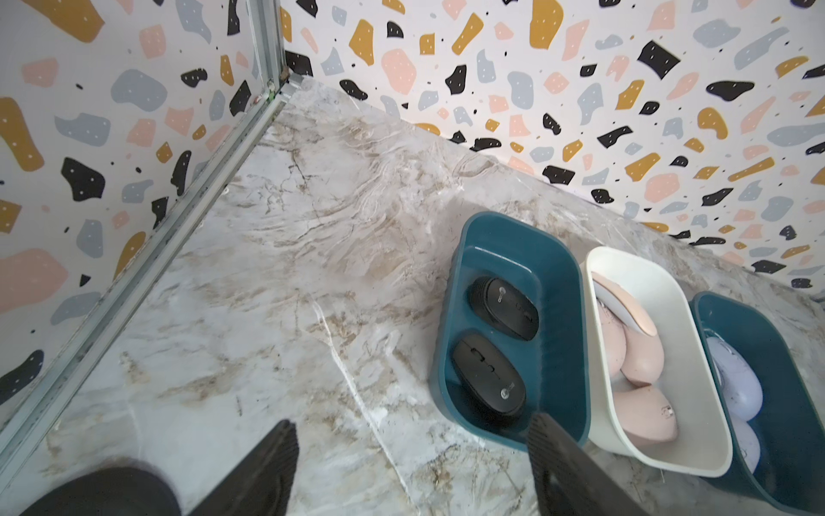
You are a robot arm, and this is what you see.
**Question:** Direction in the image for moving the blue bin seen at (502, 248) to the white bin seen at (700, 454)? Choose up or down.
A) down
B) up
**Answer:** A)

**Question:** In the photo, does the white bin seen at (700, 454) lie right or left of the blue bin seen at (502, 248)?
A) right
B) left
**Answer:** A)

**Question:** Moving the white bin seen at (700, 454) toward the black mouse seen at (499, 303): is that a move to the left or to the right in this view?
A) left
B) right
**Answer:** A)

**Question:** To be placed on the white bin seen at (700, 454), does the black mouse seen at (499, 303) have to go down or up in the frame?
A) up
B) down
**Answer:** B)

